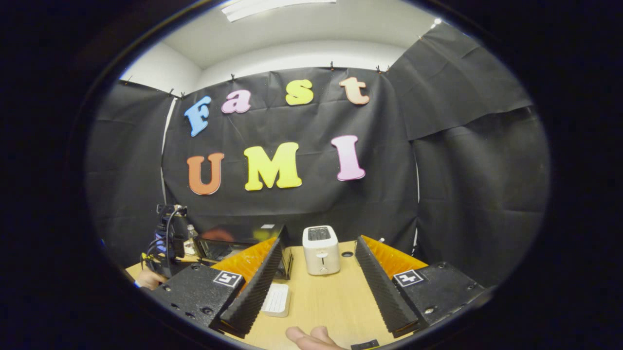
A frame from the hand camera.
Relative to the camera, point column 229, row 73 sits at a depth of 92cm.
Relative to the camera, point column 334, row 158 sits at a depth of 90cm.
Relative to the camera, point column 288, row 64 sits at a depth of 99cm.
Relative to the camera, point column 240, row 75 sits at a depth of 93cm.
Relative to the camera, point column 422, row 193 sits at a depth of 80cm.
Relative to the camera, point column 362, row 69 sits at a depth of 95cm.
